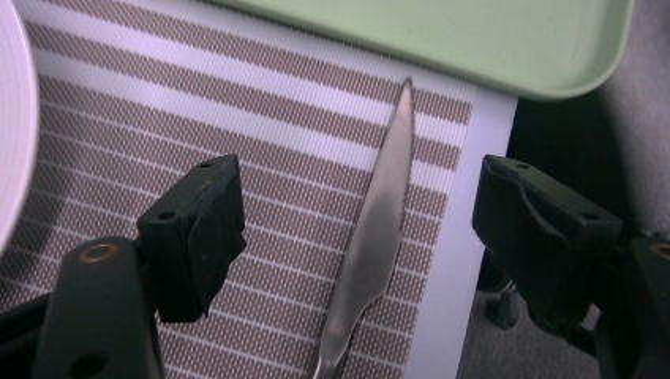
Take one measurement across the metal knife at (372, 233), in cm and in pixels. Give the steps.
True size ≈ 1.9 cm
Opposite edges: (357, 228), (399, 242)
Size in pixels = √((399 − 357)² + (242 − 228)²) = 44 px
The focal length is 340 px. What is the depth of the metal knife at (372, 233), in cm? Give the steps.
Depth = focal length × true size ÷ size in pixels = 340 × 1.9 ÷ 44 = 14.7 cm
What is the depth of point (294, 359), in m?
0.143
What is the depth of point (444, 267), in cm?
15.1
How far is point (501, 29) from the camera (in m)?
0.165
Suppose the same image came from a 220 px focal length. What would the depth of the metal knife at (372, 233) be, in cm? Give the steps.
Depth = focal length × true size ÷ size in pixels = 220 × 1.9 ÷ 44 = 9.5 cm
